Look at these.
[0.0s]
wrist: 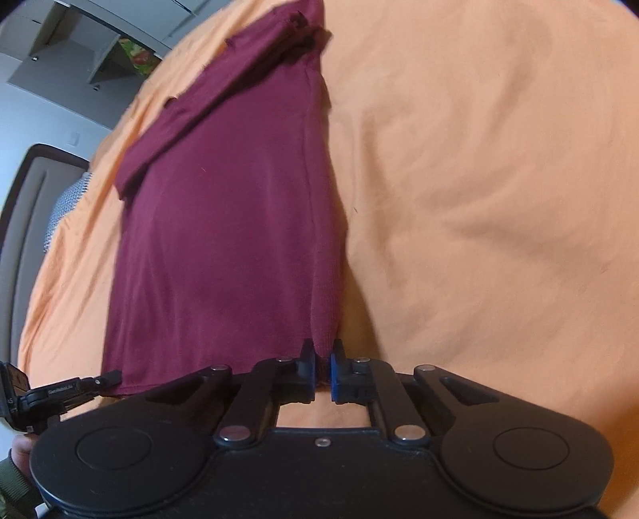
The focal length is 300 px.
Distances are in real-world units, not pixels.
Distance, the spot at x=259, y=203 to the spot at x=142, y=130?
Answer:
59.2 centimetres.
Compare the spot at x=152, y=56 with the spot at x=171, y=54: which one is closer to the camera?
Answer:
The spot at x=171, y=54.
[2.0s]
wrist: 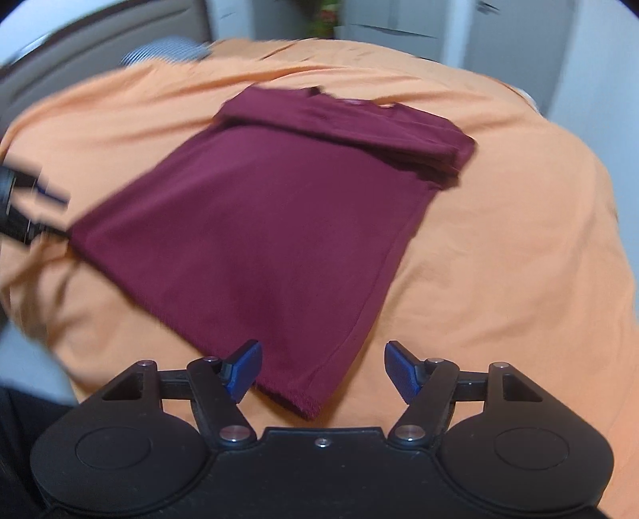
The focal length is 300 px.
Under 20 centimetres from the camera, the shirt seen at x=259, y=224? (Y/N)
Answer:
N.
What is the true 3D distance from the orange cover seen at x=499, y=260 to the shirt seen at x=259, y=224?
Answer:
28.2 centimetres.
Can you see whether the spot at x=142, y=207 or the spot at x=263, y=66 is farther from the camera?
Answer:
The spot at x=263, y=66.
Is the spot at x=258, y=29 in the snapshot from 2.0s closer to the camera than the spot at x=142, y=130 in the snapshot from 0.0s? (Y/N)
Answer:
N.
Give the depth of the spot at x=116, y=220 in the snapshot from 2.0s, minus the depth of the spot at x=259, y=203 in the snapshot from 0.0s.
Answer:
8.5 centimetres.
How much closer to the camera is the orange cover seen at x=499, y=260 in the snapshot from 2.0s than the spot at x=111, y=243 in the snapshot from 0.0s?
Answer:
13.1 centimetres.
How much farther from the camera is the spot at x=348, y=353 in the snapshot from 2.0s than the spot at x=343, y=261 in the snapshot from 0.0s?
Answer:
3.9 centimetres.
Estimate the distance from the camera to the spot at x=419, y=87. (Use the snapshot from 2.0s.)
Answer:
59.4 centimetres.
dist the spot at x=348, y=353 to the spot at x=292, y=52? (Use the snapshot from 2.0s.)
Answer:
164.5 centimetres.
